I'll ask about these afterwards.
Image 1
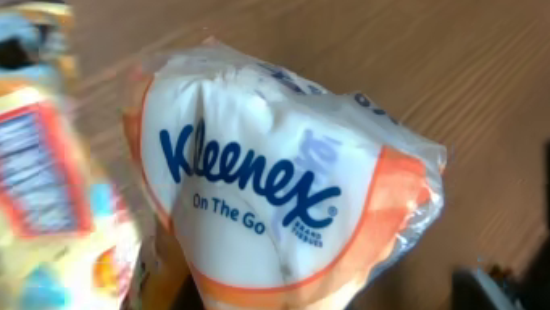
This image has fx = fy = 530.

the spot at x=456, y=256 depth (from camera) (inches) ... 21
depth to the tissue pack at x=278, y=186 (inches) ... 3
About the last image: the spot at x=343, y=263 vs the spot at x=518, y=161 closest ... spot at x=343, y=263
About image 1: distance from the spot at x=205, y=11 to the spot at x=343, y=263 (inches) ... 13
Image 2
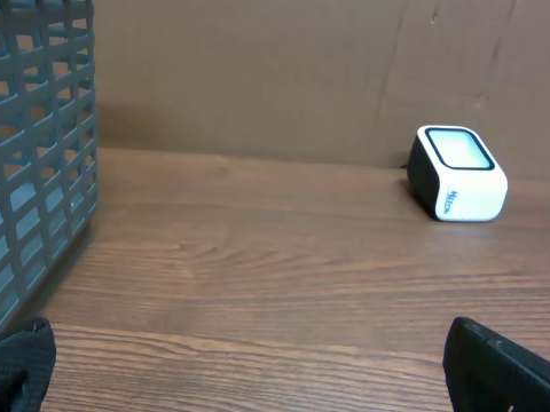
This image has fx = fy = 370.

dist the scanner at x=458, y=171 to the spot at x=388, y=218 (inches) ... 4
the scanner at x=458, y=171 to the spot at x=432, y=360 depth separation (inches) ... 7
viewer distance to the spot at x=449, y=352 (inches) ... 4
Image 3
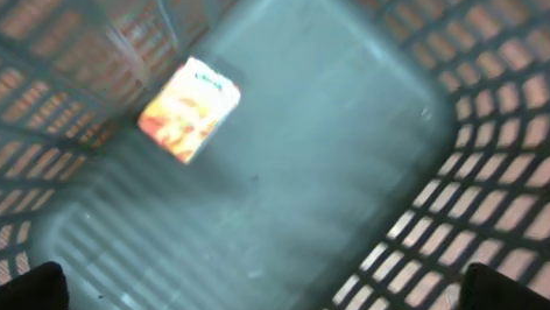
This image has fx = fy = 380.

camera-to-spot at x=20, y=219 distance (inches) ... 10
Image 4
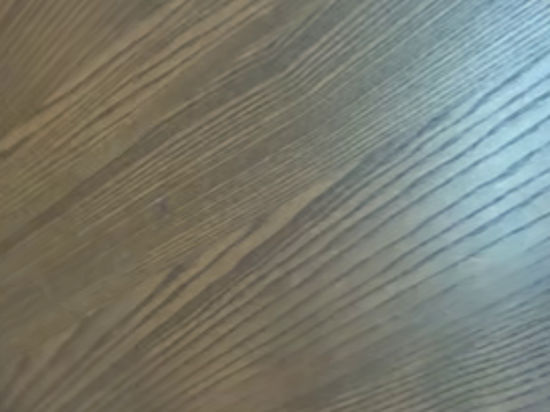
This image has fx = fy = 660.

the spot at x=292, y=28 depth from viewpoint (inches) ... 15
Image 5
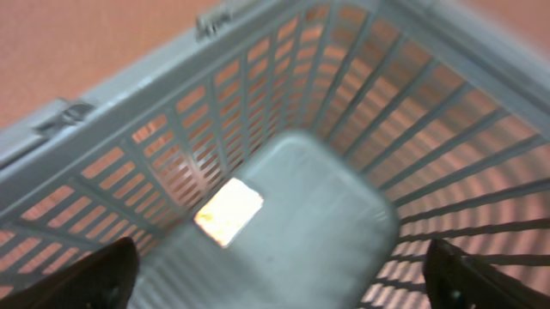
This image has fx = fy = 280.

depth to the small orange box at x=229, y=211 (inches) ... 15
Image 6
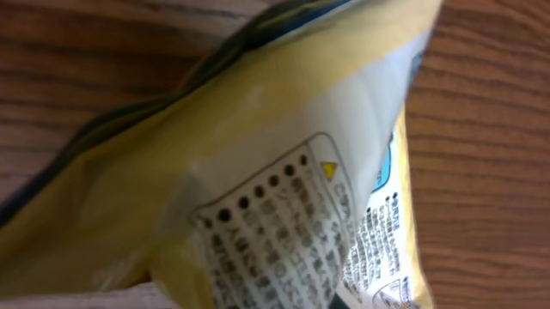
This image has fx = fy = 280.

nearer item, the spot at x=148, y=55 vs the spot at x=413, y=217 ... spot at x=148, y=55
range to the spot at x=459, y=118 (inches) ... 5
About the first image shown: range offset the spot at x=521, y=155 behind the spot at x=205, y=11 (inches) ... 9
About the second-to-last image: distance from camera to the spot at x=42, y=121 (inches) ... 5
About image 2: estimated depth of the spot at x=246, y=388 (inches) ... 10
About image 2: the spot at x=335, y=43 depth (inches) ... 21
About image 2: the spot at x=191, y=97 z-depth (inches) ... 23
